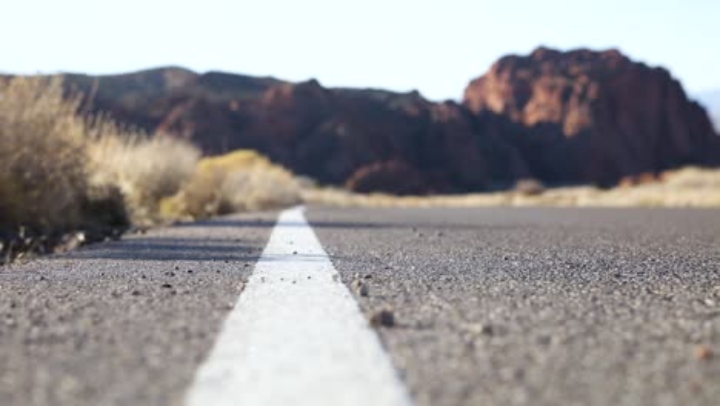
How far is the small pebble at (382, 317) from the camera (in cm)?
312.3
